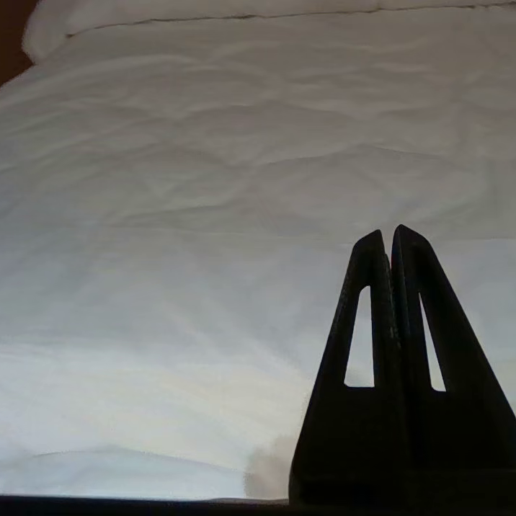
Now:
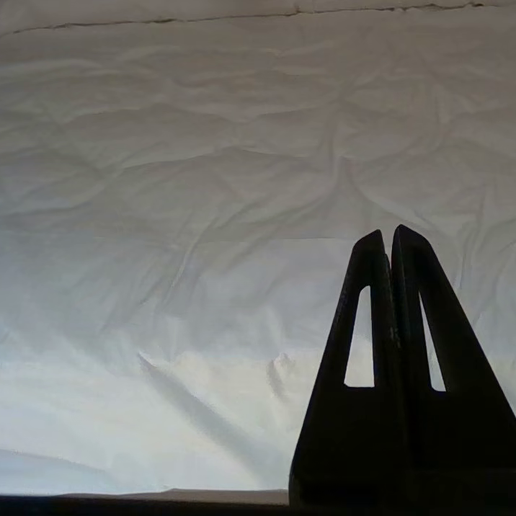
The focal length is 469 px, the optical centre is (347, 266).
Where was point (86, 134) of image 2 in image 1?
[208, 130]
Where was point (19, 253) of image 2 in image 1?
[185, 252]
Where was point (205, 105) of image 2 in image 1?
[320, 102]
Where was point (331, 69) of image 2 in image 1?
[435, 67]
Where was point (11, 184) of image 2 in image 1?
[150, 181]
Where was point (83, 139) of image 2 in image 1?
[206, 135]
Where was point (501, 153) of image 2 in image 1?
out of view
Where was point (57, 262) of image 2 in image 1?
[227, 262]
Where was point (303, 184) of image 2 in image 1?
[456, 182]
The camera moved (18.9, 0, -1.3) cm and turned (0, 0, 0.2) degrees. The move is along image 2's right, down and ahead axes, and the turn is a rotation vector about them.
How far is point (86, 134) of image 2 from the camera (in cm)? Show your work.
Same point in image 1: (208, 130)
Lens distortion: small
Without the rotation = (208, 130) rotated by (0, 0, -0.2) degrees = (208, 130)
Disparity in x = 208 - 86 = 122 px
Pixels from centre = 208 - 347 = -139 px
Depth = (focal length * move right - pixels from centre * move ahead) / disparity = (469 * 18.9 - (-139) * (-1.3)) / 122 = (8864.1 - 180.7) / 122 = 8683.4 / 122 = 71.2 cm
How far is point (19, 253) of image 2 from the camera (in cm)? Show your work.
Same point in image 1: (185, 252)
Lens distortion: small
Without the rotation = (185, 252) rotated by (0, 0, -0.2) degrees = (185, 253)
Disparity in x = 185 - 19 = 166 px
Pixels from centre = 185 - 347 = -162 px
Depth = (focal length * move right - pixels from centre * move ahead) / disparity = (469 * 18.9 - (-162) * (-1.3)) / 166 = (8864.1 - 210.6) / 166 = 8653.5 / 166 = 52.1 cm
